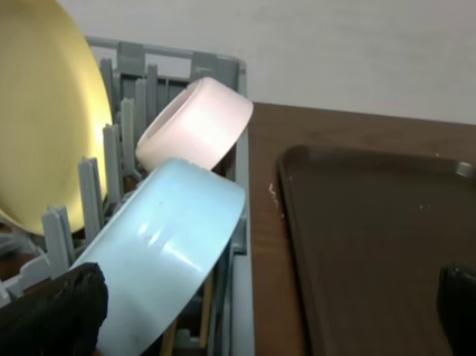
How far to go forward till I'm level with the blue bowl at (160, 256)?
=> 5.2 centimeters
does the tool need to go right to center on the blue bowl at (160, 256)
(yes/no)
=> No
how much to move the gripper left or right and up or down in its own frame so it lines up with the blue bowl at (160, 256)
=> 4.6 centimeters left, then 3.6 centimeters down
